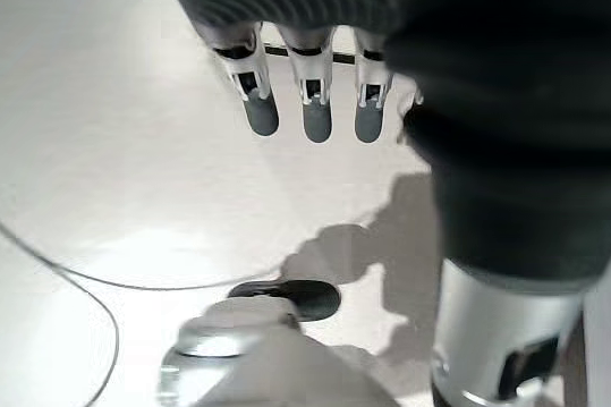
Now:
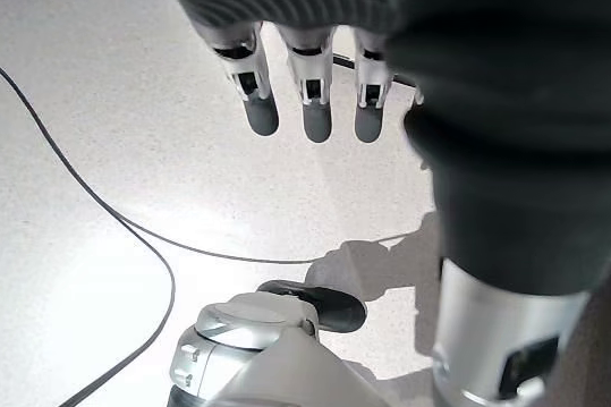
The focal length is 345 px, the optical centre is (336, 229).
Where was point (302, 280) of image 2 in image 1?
[271, 278]
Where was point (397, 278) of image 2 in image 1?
[368, 255]
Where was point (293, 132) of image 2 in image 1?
[228, 132]
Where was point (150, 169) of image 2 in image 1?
[84, 200]
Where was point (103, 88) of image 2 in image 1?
[12, 125]
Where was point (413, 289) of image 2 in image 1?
[385, 263]
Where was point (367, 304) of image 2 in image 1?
[341, 287]
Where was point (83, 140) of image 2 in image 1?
[2, 184]
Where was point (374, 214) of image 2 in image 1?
[329, 198]
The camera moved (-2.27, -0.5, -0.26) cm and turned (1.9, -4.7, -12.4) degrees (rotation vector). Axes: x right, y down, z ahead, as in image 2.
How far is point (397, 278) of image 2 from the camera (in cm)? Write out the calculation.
In image 1: (368, 255)
Lens distortion: small
Corrected for the turn = (368, 255) rotated by (-1.9, 4.7, 12.4) degrees = (389, 276)
Disparity in x = 389 - 397 = -8 px, too small to triangulate
Depth ≈ 68.1 cm
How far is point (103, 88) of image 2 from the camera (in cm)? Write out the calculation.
In image 1: (12, 125)
Lens distortion: too large to triangulate
Depth ≈ 65.5 cm
